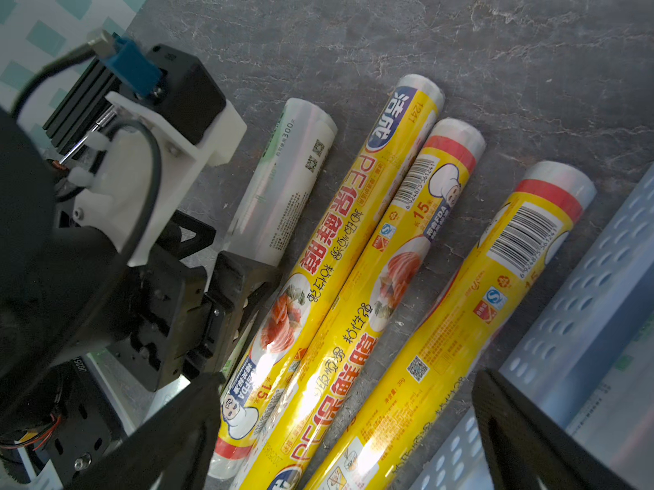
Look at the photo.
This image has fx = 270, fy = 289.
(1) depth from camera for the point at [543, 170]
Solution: about 16.5cm
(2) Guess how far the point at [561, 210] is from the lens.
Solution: about 15.6cm
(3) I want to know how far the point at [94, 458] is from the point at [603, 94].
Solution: about 51.7cm
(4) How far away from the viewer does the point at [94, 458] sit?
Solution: about 27.3cm
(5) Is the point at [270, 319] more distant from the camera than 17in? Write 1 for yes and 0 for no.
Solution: 0
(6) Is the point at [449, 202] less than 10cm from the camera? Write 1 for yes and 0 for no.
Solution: 0
